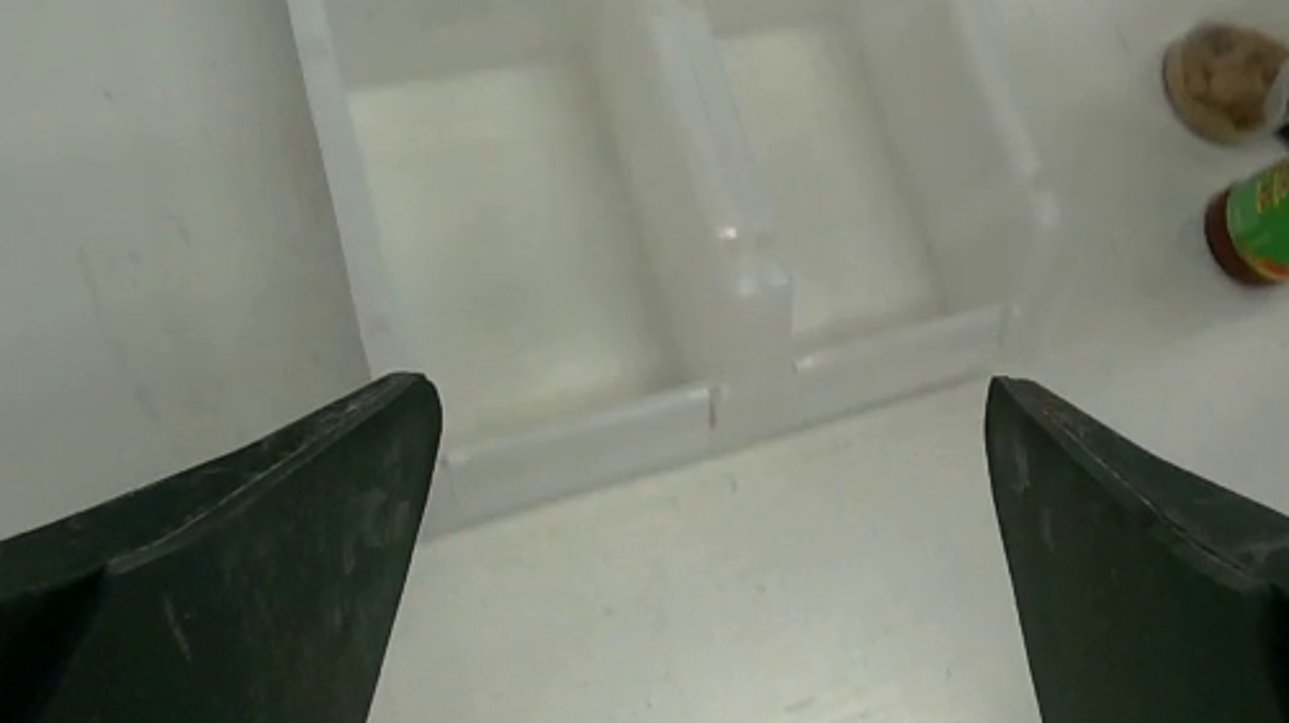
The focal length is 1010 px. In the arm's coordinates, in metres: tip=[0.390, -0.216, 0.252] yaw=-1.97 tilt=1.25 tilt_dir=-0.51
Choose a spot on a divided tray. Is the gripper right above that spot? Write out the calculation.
Divided tray: pixel (667, 45)
Where the gripper would land: (524, 545)
Gap right in the picture ≈ 0.025 m
Gap up in the picture ≈ 0.158 m
Picture right, in the arm's axes = (cos(yaw), sin(yaw)) = (cos(-1.97), sin(-1.97)) = (-0.389, -0.921)
Picture up, in the arm's axes = (-sin(yaw), cos(yaw)) = (0.921, -0.389)
Move = gap right × picture right + gap up × picture up = 0.025 × (-0.389, -0.921) + 0.158 × (0.921, -0.389) = (0.136, -0.084) m
Target = tip + move = (0.390, -0.216) + (0.136, -0.084) = (0.526, -0.300) m
Distance to move = √(0.136² + (-0.084)²) = 0.160 m
Lined up (within 0.02 m)? 0.160 ≥ 0.02, so no
